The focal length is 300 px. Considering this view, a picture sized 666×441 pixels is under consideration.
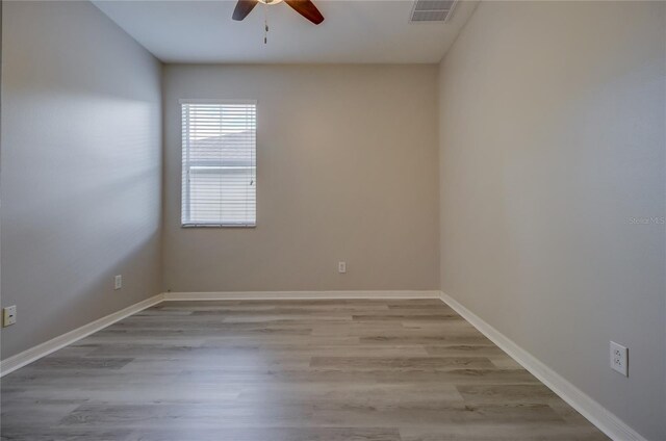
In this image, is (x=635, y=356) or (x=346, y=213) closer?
(x=635, y=356)

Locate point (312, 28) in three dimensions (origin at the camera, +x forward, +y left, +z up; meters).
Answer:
(2.77, 0.19, 1.77)

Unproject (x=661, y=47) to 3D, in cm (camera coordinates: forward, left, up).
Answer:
(107, -117, 61)

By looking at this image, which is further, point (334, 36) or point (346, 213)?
point (346, 213)

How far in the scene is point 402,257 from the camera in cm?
343

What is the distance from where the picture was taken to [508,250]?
2066 millimetres

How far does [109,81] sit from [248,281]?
2288 millimetres

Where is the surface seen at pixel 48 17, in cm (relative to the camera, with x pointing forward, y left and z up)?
(205, 194, 139)

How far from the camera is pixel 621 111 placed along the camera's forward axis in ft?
4.01

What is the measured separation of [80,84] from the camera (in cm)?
233

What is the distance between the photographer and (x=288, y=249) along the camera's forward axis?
3432 mm

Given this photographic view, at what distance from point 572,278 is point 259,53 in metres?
3.33

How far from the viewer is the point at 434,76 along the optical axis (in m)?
3.42

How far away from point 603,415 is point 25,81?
3.62 meters

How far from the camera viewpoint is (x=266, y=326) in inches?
101

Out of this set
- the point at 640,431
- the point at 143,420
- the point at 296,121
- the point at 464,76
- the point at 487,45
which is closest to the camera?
the point at 640,431

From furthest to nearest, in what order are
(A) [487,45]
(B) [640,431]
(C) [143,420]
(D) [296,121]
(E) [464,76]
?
(D) [296,121] → (E) [464,76] → (A) [487,45] → (C) [143,420] → (B) [640,431]

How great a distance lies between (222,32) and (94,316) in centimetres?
274

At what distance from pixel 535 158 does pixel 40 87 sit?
3.19 meters

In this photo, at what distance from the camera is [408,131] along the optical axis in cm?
342

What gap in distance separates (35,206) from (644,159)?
10.6 ft

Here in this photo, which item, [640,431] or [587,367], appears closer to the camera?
[640,431]

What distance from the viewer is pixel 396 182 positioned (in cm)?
343
